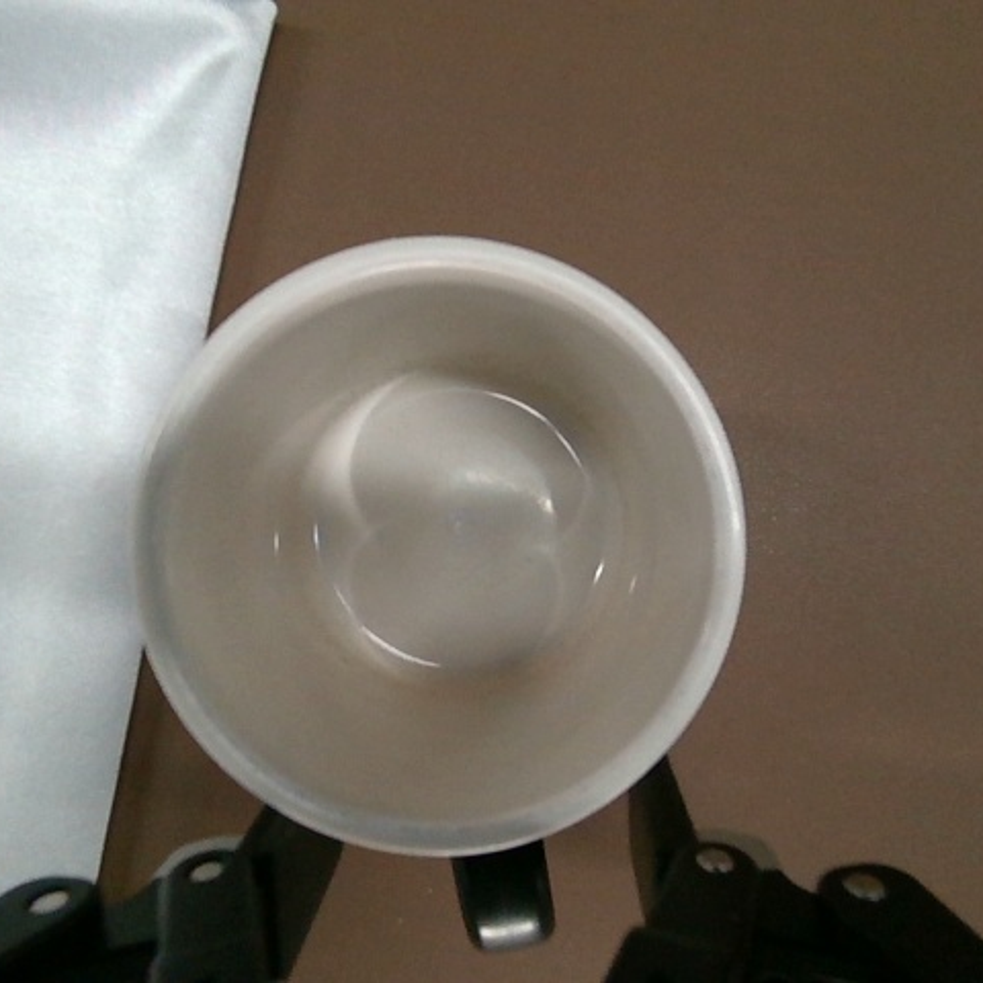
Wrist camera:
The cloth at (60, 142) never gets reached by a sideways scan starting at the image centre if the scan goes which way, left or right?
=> right
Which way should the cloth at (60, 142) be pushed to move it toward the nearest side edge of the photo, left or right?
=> left
